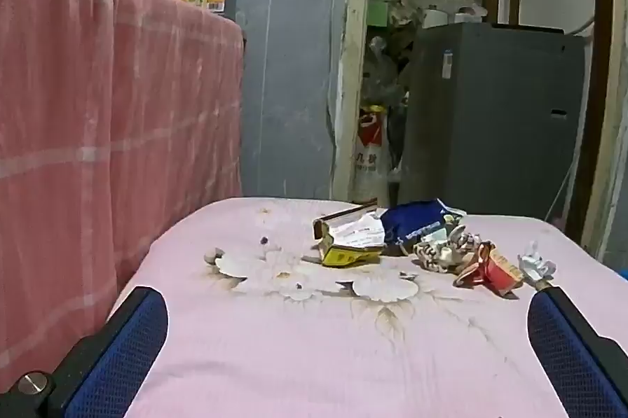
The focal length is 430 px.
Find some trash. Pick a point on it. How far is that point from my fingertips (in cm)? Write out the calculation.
Where the fingertips would meet: pixel (342, 280), depth ≈ 13.1 cm
Trash: pixel (350, 238), depth ≈ 38.5 cm
Ahead = object depth - fingertip depth = 38.5 - 13.1 = 25.4 cm
Right of the fingertips ≈ 0.6 cm
Down from the fingertips ≈ 2.8 cm
Straight-line distance = sqrt(ahead^2 + right^2 + down^2) = sqrt(25.4^2 + 0.6^2 + 2.8^2) = 25.6 cm
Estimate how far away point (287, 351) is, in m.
0.24
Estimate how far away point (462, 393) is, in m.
0.21
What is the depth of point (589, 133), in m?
1.07
